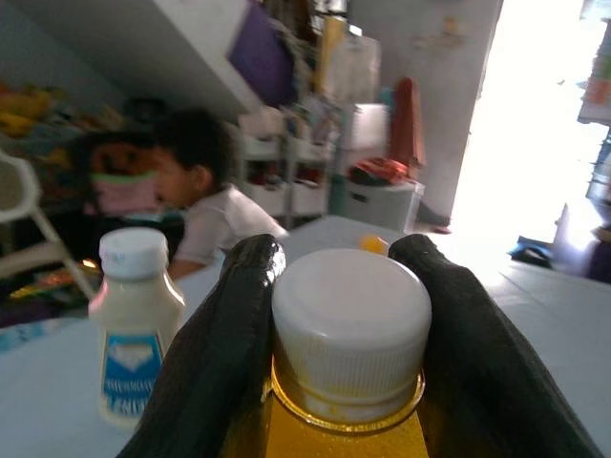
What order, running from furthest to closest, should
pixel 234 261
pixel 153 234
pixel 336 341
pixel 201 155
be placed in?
pixel 201 155
pixel 153 234
pixel 234 261
pixel 336 341

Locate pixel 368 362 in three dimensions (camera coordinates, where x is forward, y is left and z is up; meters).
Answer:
(0.060, -0.010, -0.021)

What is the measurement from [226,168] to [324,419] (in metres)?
0.911

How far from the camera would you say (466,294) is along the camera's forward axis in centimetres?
6.8

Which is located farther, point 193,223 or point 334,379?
point 193,223

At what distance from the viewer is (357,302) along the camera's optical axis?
66mm

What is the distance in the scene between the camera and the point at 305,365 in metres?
0.063

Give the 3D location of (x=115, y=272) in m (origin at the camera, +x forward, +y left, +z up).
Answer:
(0.237, 0.116, -0.029)

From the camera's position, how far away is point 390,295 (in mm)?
67

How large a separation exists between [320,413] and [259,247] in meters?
0.035

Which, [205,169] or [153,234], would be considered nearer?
[153,234]

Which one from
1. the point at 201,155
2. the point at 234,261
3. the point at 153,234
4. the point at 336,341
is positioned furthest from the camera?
the point at 201,155

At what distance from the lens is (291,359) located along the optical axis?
6.5 centimetres

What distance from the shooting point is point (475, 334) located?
6.0cm

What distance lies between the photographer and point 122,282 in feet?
0.786

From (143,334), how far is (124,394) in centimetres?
4.8

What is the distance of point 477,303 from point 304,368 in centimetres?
3.2

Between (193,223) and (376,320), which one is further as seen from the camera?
(193,223)

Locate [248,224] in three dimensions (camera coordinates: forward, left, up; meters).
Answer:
(0.949, 0.138, 0.003)

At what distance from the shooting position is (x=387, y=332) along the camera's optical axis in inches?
2.38

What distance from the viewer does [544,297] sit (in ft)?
1.745

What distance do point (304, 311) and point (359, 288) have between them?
0.037 ft
